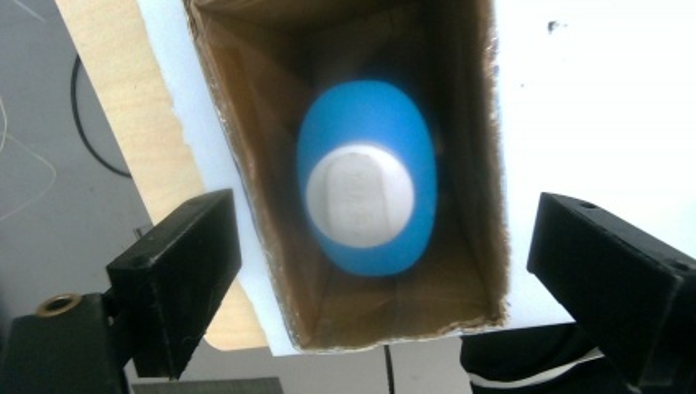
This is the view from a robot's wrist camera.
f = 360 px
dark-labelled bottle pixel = No dark-labelled bottle in this image
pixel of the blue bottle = (366, 191)
